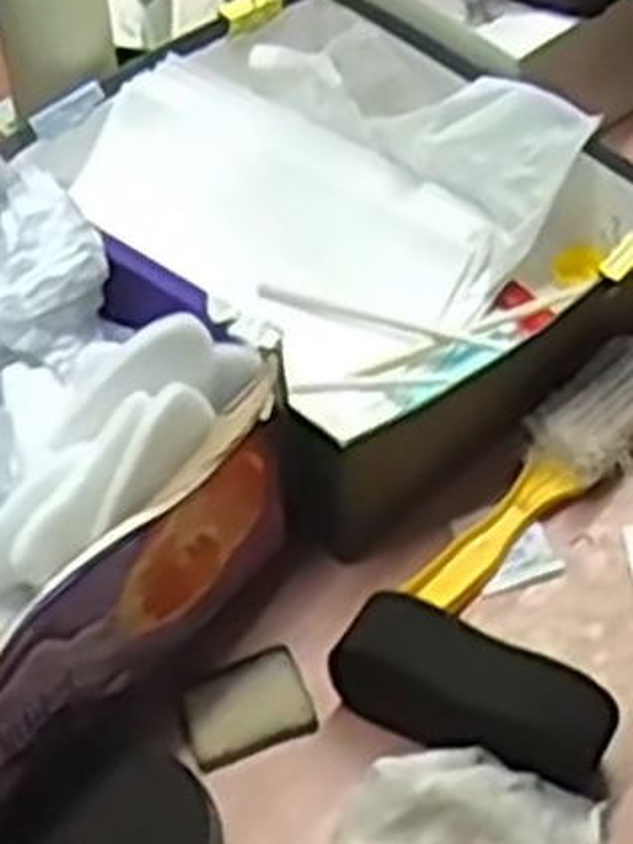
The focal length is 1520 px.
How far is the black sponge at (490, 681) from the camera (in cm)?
69.0
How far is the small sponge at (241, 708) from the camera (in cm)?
71.7
